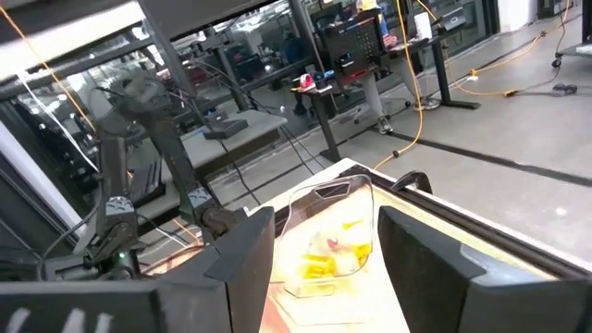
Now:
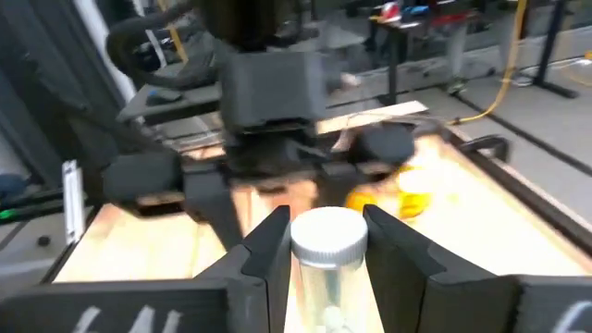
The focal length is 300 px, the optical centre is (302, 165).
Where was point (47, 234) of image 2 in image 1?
out of view
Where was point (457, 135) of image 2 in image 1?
[386, 179]
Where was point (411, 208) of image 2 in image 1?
[363, 258]
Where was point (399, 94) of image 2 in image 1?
[339, 145]
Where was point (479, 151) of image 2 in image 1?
[405, 187]
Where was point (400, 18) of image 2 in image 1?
[316, 86]
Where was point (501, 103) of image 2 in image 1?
[424, 128]
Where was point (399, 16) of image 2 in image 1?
[314, 84]
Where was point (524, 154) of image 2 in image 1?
[459, 166]
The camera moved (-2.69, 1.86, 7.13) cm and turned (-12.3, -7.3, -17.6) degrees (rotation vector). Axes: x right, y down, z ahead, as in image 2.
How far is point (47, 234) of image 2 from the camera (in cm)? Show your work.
Match in image 1: out of view, so can't triangulate
Depth by eye ≈ 184.0 cm
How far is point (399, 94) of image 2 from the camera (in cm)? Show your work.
Match in image 1: (339, 145)
Lens distortion: small
Corrected for the turn = (339, 145) rotated by (12.3, 7.3, 17.6) degrees = (395, 97)
Shift in x = 395 - 399 = -4 px, too small to triangulate
Depth by eye ≈ 298.5 cm
